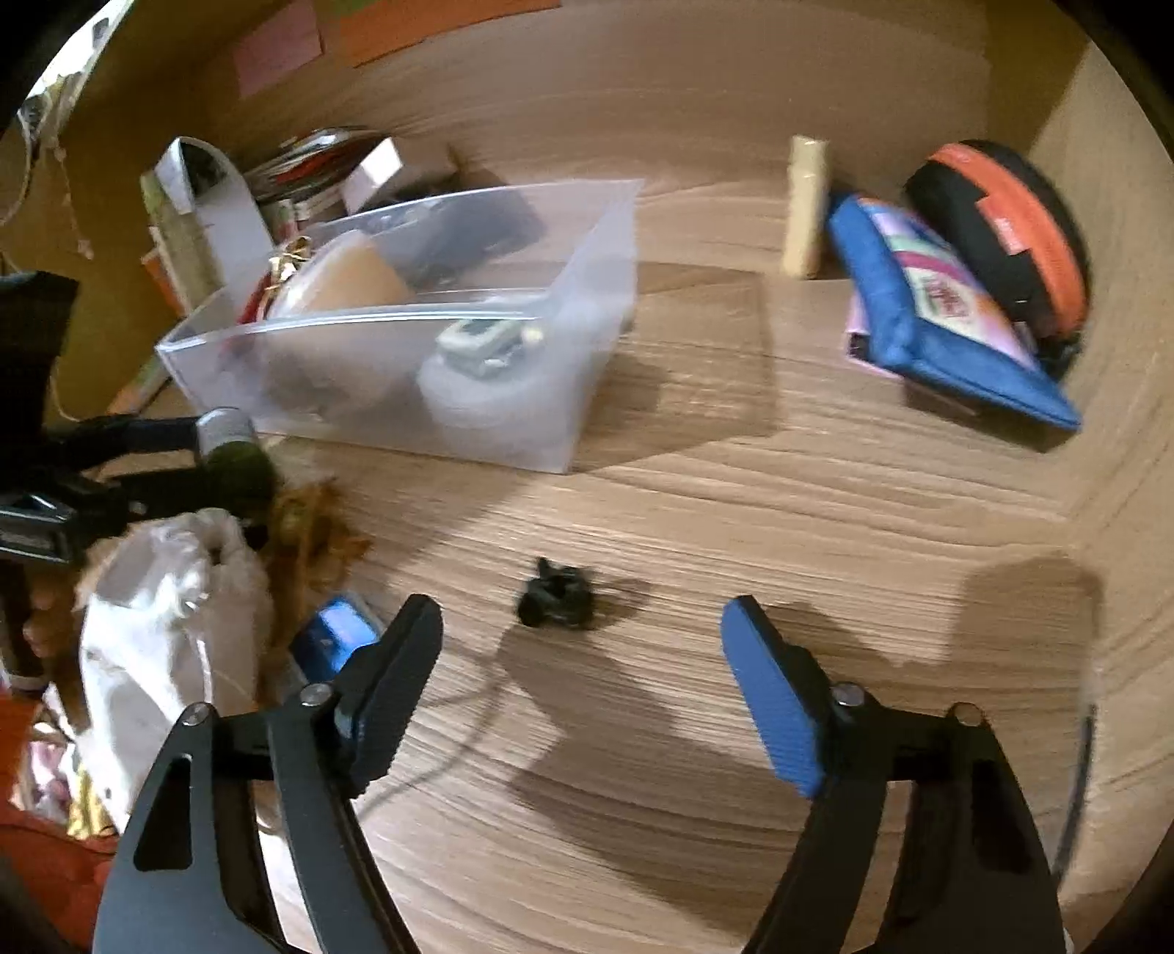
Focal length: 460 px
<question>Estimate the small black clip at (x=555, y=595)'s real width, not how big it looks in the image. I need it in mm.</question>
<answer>About 21 mm</answer>
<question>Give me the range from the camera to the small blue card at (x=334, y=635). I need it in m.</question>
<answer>About 0.129 m</answer>
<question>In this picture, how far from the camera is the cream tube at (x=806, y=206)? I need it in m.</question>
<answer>About 0.219 m</answer>
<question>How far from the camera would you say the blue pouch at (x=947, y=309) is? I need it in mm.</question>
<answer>About 131 mm</answer>
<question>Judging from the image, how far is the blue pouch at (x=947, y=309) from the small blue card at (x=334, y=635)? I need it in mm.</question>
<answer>About 264 mm</answer>
